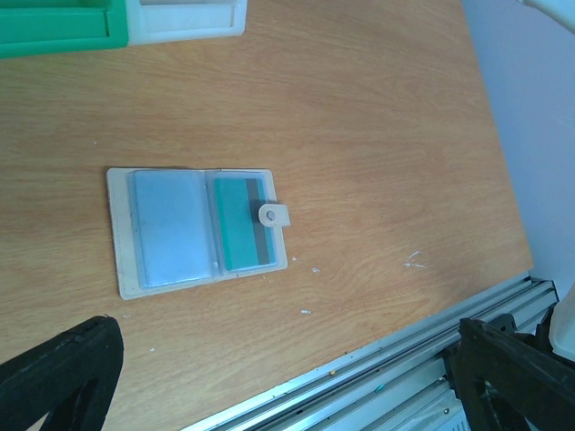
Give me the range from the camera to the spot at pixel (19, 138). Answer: Approximately 25.4 centimetres.
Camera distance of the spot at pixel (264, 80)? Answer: Approximately 39.6 centimetres.
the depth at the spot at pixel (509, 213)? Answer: Approximately 68.0 centimetres.
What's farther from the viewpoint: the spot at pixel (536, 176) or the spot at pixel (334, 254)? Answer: The spot at pixel (536, 176).
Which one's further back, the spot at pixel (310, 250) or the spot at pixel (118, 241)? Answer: The spot at pixel (310, 250).
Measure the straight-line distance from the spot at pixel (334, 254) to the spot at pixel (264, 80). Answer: Approximately 21.0 centimetres.
